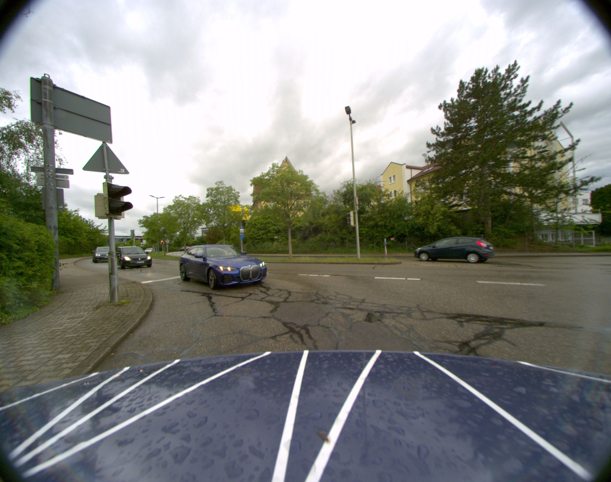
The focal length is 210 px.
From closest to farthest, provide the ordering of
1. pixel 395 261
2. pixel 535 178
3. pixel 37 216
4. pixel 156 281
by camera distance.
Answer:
pixel 37 216, pixel 156 281, pixel 395 261, pixel 535 178

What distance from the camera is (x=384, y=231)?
73.2 feet

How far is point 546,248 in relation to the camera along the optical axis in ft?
57.0

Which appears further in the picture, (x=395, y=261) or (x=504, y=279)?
(x=395, y=261)

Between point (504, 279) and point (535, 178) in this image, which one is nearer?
point (504, 279)

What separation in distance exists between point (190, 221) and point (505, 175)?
95.5 feet

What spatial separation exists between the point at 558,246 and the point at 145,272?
30.2 meters

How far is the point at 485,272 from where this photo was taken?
25.2ft

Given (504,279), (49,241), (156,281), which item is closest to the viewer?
(49,241)

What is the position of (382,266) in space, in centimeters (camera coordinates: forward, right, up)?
(1030, 364, -112)

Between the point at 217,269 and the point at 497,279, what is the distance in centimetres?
863

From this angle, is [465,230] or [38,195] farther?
[465,230]

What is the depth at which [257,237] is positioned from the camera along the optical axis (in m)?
31.4

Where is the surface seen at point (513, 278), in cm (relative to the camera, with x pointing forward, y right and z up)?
(667, 644, -107)

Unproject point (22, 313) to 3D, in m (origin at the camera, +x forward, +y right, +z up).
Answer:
(4.55, -6.04, -1.49)

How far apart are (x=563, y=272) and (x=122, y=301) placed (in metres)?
14.0

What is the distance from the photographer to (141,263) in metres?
14.5

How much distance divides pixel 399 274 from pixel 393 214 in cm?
1575

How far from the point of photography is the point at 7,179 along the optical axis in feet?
24.5

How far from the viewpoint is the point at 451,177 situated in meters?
20.6

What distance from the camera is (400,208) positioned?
20807 mm

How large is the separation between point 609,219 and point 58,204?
2235 inches

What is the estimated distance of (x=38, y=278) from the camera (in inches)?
195
